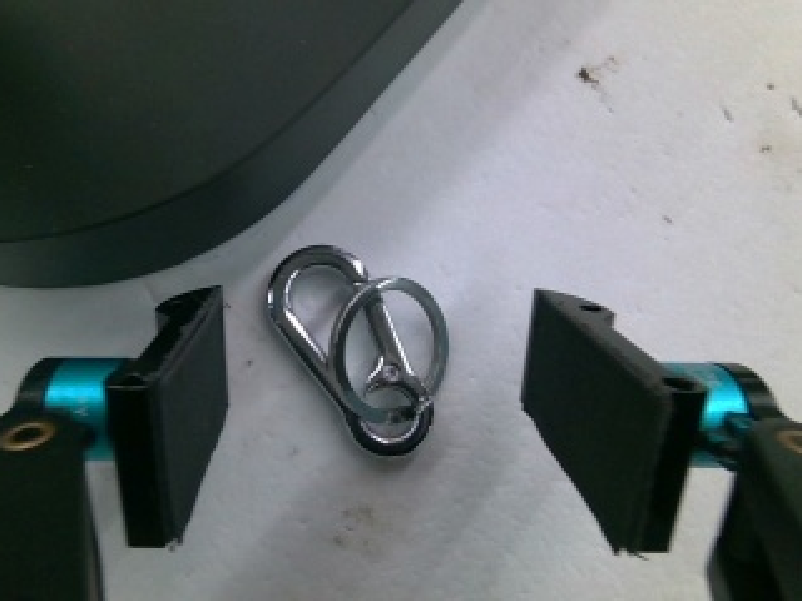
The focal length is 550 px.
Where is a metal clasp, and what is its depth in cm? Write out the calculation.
Position in the image: (394, 376)
Endpoints: (308, 248), (431, 420)
Apparent size = √((431 - 308)² + (420 - 248)²) = 211 px
Physical size ≈ 4.5 cm
Distance = focal length × physical size / apparent size = 550 × 4.5 / 211 = 11.7 cm
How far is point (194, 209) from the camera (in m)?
0.104
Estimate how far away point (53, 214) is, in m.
0.123
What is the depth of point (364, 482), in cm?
11.4
